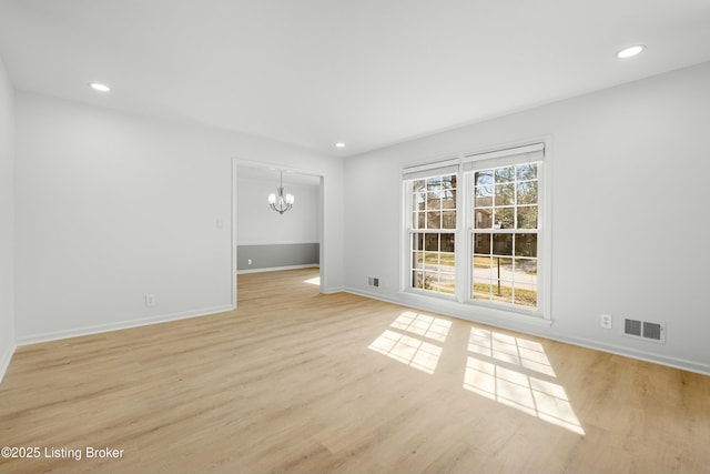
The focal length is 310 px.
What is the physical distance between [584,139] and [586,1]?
1617mm

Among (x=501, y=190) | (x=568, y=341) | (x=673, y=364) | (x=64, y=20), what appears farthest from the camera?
(x=501, y=190)

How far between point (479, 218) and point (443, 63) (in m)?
2.14

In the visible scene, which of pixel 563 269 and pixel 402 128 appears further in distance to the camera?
pixel 402 128

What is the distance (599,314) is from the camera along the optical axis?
3162mm

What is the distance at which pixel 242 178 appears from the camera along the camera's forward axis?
847 centimetres

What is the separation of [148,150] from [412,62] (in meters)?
3.35

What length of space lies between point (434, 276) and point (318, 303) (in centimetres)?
187

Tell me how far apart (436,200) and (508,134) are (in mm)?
1321

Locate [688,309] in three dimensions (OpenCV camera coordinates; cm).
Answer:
(286, 62, 271)

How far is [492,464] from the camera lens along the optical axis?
1595mm

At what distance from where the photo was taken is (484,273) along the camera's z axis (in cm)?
416

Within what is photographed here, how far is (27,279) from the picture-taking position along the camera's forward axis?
3244 mm

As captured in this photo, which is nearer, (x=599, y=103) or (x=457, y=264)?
(x=599, y=103)

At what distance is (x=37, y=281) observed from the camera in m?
3.29

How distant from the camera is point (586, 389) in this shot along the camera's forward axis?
93.1 inches

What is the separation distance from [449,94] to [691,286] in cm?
275

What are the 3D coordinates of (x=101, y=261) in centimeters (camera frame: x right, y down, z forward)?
(-293, 28, 364)

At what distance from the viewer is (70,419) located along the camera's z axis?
6.50ft

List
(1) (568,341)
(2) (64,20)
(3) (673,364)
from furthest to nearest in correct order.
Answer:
1. (1) (568,341)
2. (3) (673,364)
3. (2) (64,20)

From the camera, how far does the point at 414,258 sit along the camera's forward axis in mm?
5078

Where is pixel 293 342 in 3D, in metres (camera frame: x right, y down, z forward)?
(-0.65, 1.12, 3.34)
